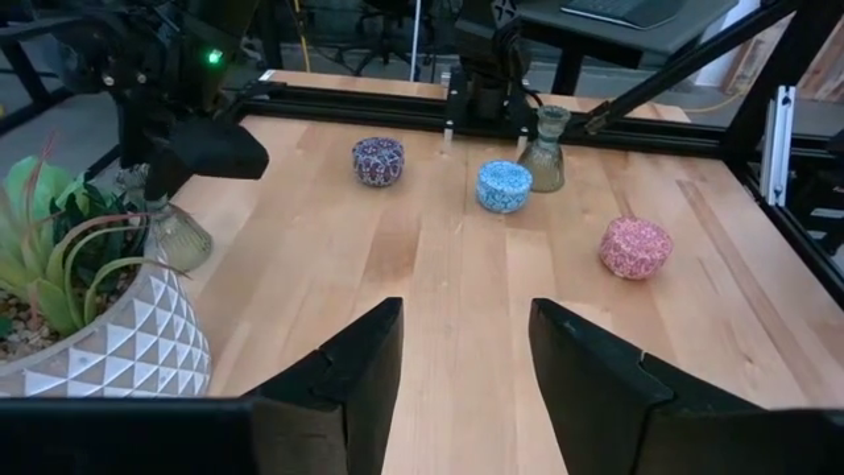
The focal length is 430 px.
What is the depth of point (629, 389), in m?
0.063
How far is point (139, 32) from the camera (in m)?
0.275
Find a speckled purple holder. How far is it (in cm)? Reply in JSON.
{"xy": [379, 151], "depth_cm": 51.8}
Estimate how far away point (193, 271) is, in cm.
41.4
